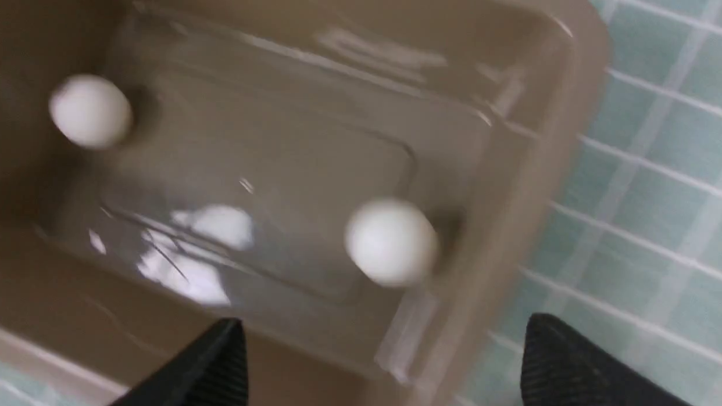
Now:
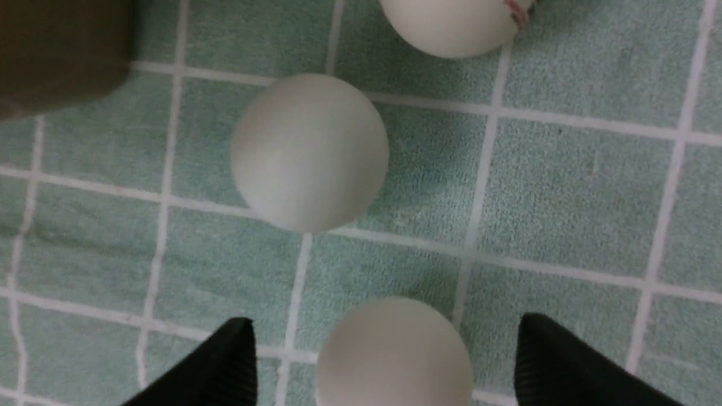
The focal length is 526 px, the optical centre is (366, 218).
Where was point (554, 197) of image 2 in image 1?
out of view
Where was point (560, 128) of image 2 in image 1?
out of view
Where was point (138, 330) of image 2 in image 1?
out of view
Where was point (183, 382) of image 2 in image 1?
on the gripper
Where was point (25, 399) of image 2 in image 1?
out of view
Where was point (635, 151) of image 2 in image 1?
out of view
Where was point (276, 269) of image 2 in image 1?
out of view
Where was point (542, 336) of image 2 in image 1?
on the gripper
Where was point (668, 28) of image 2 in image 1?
out of view
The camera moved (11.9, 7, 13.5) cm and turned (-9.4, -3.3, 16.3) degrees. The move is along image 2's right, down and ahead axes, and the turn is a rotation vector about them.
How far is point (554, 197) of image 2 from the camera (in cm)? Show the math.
In image 1: out of view, so can't triangulate
Depth by eye ≈ 14.5 cm
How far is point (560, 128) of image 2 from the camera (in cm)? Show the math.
In image 1: out of view, so can't triangulate
Depth by eye ≈ 14.4 cm
